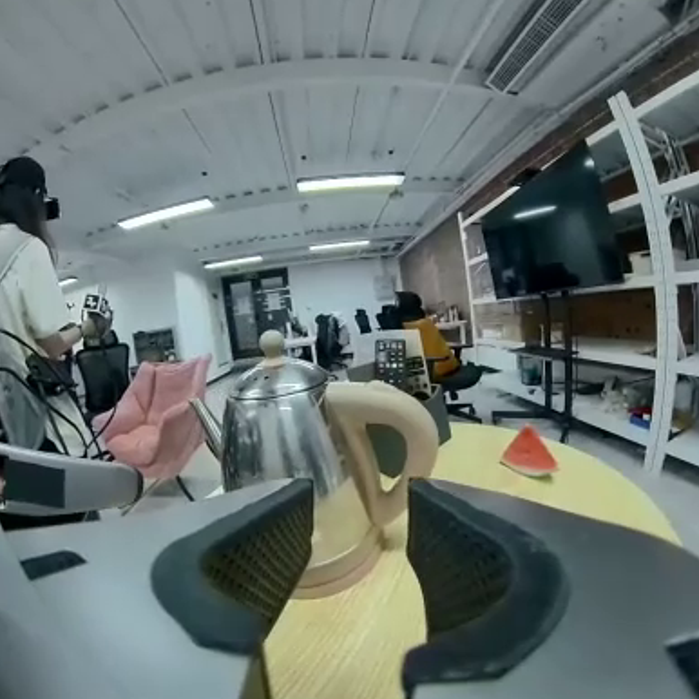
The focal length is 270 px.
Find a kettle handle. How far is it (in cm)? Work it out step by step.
Location: (355, 406)
Endpoints: (348, 458), (435, 427)
Size in pixels = sqrt((435 - 348)^2 + (458 - 427)^2) = 92 px
Actual size: about 8.2 cm
Depth = focal length * actual size / size in pixels = 270 * 8.2 / 92 = 24.1 cm
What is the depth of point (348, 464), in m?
0.23
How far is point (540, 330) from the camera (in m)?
2.04
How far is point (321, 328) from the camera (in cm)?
461.9
